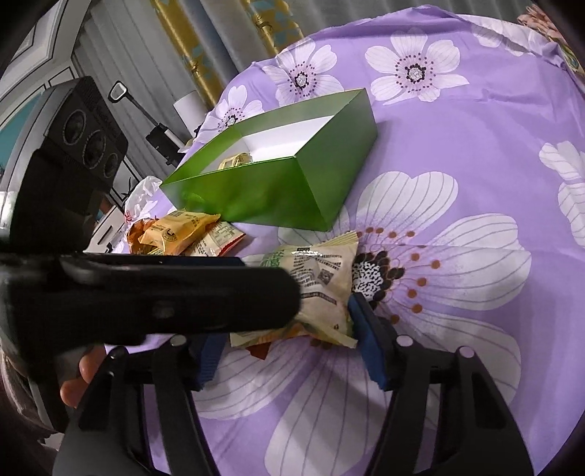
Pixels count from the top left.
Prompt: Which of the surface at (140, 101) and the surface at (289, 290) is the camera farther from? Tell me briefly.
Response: The surface at (140, 101), by depth.

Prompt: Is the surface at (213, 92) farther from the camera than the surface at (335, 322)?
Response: yes

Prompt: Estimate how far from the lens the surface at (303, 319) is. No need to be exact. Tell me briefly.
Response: The camera is 10 cm from the surface at (303, 319).

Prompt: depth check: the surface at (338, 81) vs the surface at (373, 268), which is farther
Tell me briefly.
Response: The surface at (338, 81) is further.

